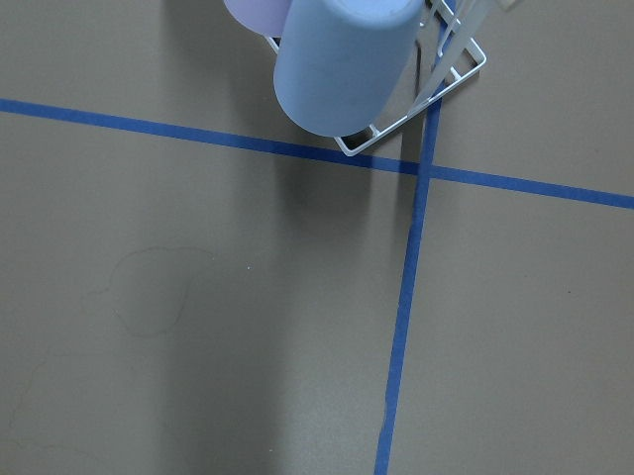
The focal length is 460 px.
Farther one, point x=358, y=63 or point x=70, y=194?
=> Point x=70, y=194.
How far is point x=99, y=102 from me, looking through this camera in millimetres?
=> 364 mm.
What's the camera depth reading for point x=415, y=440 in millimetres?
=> 351 mm.
